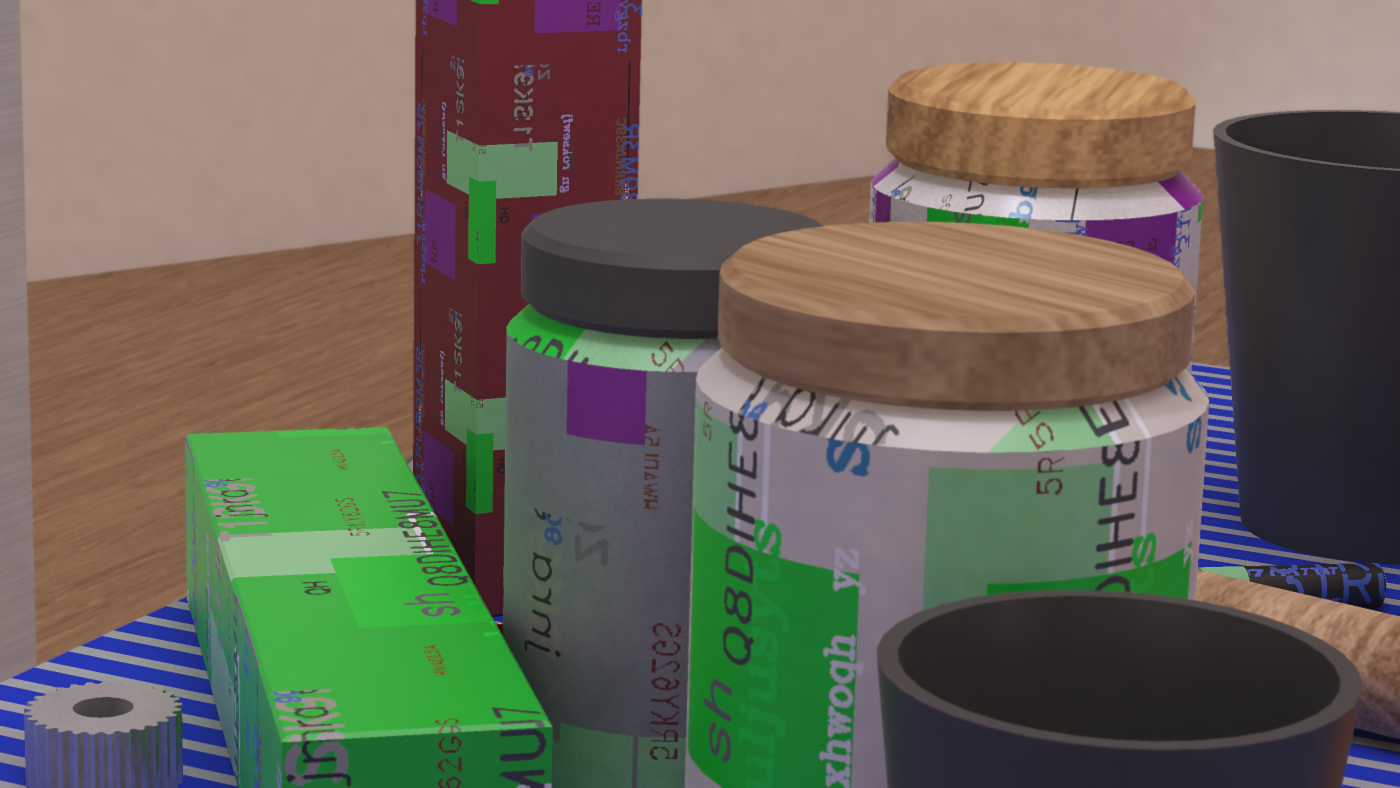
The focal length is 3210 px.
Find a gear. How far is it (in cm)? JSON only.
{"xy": [104, 737], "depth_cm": 60.7}
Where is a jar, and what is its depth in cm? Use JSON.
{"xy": [919, 465], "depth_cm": 49.1}
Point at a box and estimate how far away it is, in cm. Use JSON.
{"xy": [347, 622], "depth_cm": 59.6}
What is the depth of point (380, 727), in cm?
54.3
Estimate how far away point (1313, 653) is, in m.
0.457
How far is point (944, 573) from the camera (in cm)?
49.4
